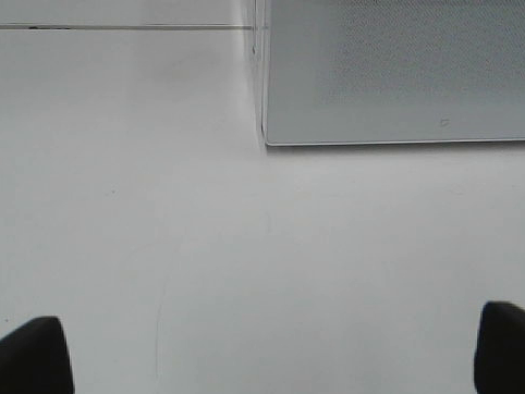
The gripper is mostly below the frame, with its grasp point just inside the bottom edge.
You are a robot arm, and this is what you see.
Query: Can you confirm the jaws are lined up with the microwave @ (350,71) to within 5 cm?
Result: No.
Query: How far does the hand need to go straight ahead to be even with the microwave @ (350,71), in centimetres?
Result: 39.5
